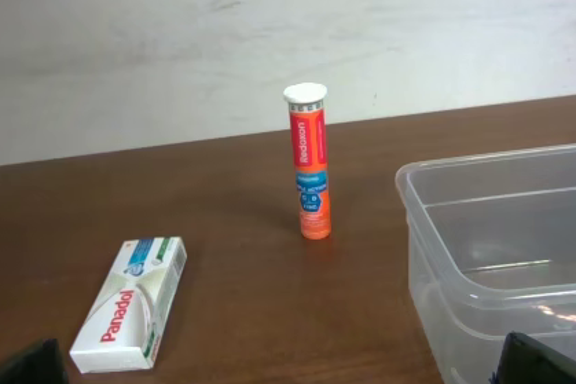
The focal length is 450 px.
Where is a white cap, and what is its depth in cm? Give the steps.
Pixel: (304, 92)
Edges: (283, 93), (325, 93)
Size in the image = 325 - 283 = 42 px
Physical size: about 3.2 cm
Depth = focal length * physical size / size in the image = 450 * 3.2 / 42 = 34.3 cm
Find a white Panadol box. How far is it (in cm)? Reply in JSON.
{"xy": [121, 332], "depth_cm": 30.1}
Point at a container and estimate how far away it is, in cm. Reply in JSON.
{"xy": [567, 236], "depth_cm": 34.2}
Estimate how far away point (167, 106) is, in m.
0.60
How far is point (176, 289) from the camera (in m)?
0.37
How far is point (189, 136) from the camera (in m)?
0.62
